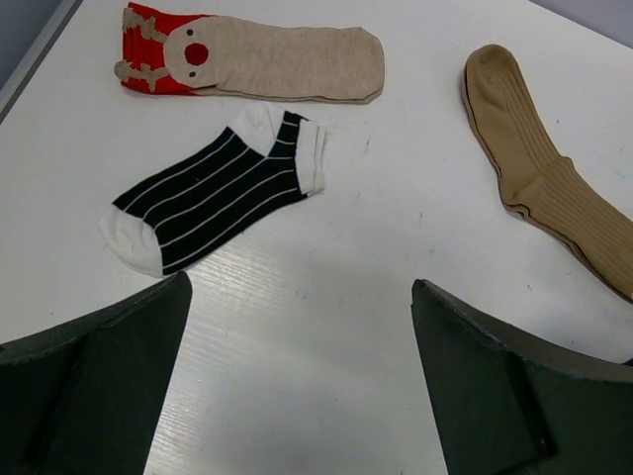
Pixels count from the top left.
If the photo were cut vertically halfway between the beige red-toed sock at <196, 54> and the brown sock at <541, 187>, would the beige red-toed sock at <196, 54> be on the left or right piece? left
Assuming the lens faces south, is the beige red-toed sock at <196, 54> east or west of the brown sock at <541, 187>? east
